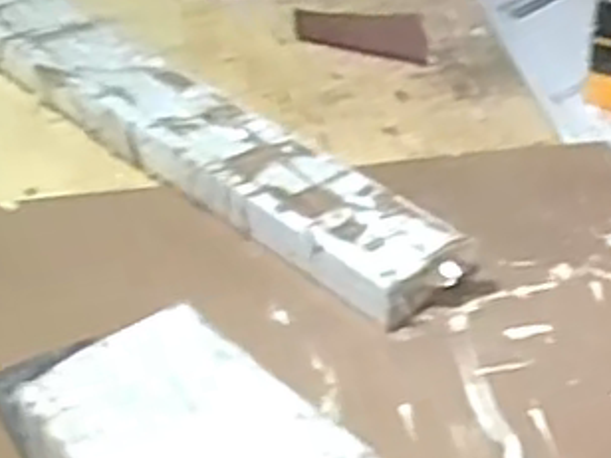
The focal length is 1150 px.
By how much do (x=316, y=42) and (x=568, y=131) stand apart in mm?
243

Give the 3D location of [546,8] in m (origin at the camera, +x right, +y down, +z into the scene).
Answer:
(0.238, -0.216, 1.143)

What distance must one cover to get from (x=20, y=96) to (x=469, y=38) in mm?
398

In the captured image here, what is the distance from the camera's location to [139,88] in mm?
914

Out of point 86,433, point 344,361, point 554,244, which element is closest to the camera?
point 86,433

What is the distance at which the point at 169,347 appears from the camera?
0.564m

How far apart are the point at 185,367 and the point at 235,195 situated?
11.14 inches

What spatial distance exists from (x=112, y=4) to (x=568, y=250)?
52.3cm

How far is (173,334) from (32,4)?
538 mm

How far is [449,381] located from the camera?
72.0 cm

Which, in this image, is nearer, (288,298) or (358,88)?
(288,298)

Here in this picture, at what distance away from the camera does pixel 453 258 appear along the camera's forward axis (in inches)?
29.40

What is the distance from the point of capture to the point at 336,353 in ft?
2.426

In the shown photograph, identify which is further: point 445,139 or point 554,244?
point 445,139

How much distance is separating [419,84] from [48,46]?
0.311 metres

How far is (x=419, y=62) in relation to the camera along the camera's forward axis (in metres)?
1.023

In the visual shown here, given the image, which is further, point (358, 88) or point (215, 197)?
point (358, 88)

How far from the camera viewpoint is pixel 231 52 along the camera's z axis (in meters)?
1.036

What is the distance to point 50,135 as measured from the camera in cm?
93.1

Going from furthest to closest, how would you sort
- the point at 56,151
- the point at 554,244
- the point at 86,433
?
the point at 56,151
the point at 554,244
the point at 86,433

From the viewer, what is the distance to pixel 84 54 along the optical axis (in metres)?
0.957

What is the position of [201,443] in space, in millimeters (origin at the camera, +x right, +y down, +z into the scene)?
(-47, 96, 514)

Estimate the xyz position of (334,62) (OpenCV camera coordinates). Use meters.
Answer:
(0.026, -0.146, 1.030)
